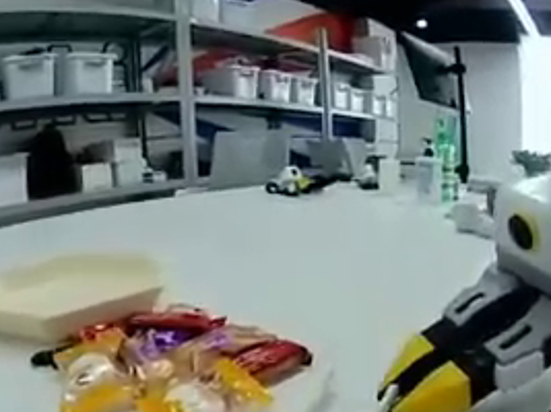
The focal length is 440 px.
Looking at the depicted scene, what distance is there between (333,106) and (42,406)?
3812 millimetres

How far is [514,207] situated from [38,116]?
9.187 ft

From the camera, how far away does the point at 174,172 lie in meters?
3.058

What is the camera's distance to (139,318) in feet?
1.119

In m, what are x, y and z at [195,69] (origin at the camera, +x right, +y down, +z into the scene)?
(-0.603, -1.144, 3.416)

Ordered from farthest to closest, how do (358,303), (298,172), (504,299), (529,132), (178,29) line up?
(529,132) → (178,29) → (298,172) → (358,303) → (504,299)

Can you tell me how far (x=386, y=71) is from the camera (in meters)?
4.687

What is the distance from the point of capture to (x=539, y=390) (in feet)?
0.847

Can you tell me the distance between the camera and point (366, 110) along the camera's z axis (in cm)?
430.3

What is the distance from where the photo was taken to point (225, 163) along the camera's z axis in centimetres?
245.3

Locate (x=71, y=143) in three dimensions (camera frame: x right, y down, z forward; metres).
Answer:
(-1.318, -0.474, 2.666)

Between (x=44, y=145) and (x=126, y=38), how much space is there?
1071mm

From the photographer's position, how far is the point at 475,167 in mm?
5096

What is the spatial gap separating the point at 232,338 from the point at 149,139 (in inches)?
116.74

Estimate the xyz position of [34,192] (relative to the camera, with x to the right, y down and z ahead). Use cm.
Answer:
(-138.2, -13.7, 227.2)

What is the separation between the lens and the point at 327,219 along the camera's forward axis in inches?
36.61

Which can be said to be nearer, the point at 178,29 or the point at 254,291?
the point at 254,291

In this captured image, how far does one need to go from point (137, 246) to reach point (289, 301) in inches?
14.10

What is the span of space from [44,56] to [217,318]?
211.4 cm

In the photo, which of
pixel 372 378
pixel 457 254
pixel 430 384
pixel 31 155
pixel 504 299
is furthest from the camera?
pixel 31 155

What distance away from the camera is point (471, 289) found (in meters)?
0.276

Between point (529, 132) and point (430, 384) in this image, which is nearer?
point (430, 384)

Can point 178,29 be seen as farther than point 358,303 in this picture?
Yes
